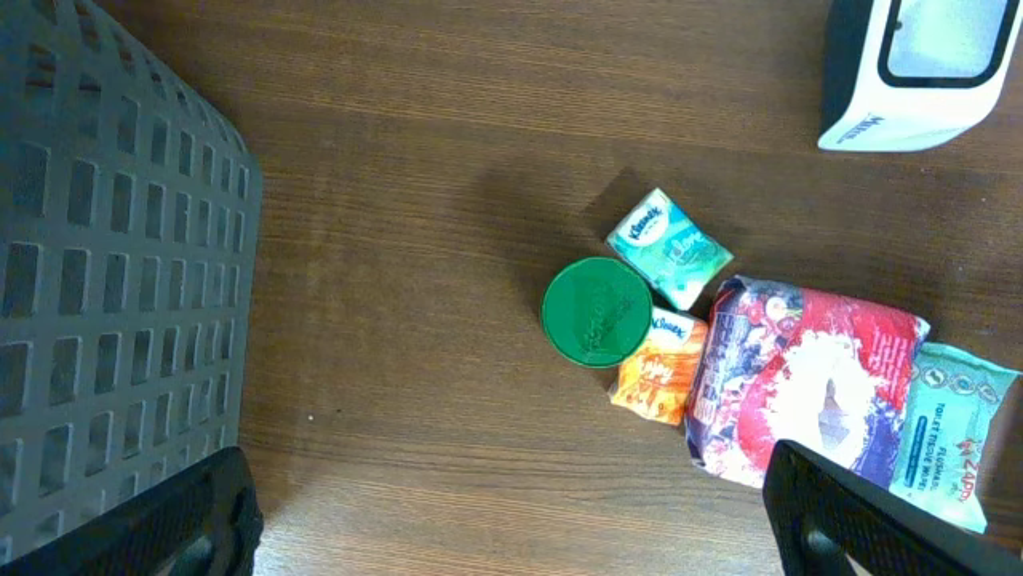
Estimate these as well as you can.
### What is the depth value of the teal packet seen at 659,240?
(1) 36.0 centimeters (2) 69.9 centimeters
(1)

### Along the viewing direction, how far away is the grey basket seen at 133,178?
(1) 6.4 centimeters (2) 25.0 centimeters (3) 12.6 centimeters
(2)

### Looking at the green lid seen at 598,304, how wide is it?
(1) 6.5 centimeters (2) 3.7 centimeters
(1)

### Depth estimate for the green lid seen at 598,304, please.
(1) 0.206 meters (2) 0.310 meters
(2)

